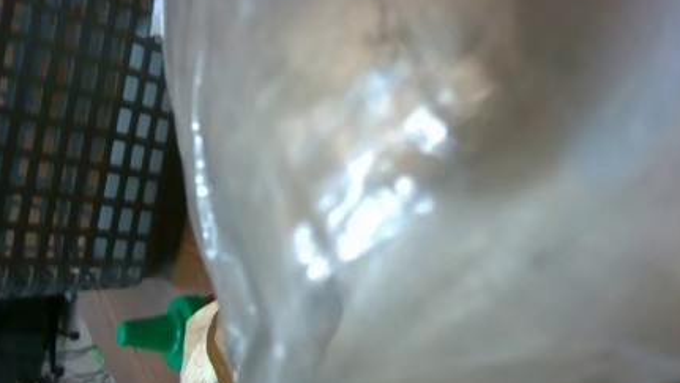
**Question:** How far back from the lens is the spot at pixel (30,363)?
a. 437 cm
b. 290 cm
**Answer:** b

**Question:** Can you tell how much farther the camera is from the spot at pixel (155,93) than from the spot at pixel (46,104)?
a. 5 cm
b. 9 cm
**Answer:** b

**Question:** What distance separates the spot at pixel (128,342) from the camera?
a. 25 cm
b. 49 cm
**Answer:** a

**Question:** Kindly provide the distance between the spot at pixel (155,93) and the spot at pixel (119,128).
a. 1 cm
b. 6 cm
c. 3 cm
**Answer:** b

